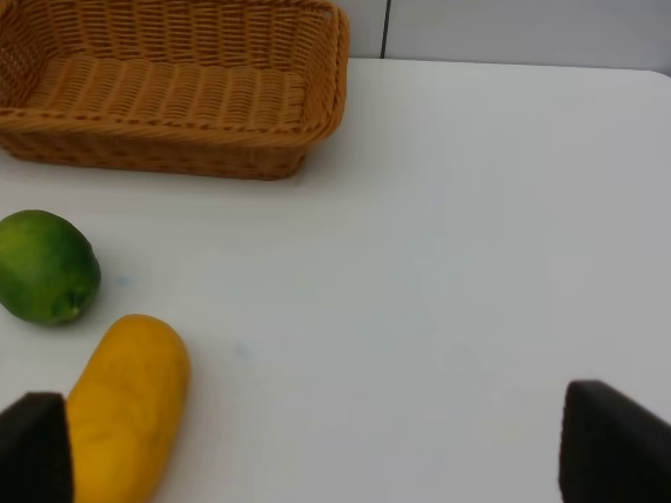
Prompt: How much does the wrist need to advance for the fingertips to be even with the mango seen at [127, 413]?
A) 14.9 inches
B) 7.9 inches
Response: B) 7.9 inches

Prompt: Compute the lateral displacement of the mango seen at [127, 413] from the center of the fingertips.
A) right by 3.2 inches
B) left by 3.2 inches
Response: B) left by 3.2 inches

